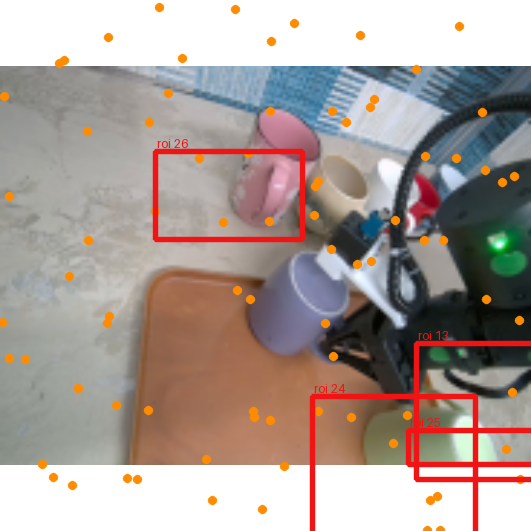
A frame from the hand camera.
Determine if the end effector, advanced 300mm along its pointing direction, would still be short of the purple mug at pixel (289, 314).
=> Nope
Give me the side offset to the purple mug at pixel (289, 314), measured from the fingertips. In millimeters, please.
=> Right by 21mm
